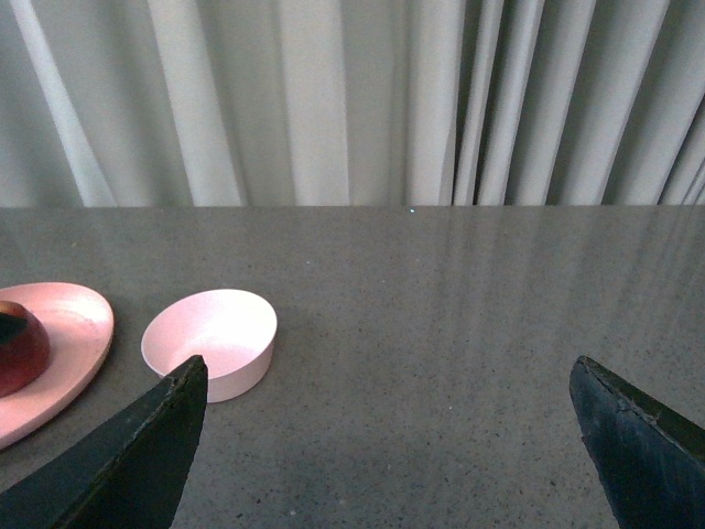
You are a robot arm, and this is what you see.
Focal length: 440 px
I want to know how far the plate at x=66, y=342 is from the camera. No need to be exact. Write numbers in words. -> Forty-four centimetres.
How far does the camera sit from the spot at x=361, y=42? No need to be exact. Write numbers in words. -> Fifty-nine centimetres.
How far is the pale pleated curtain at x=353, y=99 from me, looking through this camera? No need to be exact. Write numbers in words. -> Sixty-three centimetres.
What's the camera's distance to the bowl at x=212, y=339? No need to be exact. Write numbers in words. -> Forty-four centimetres.
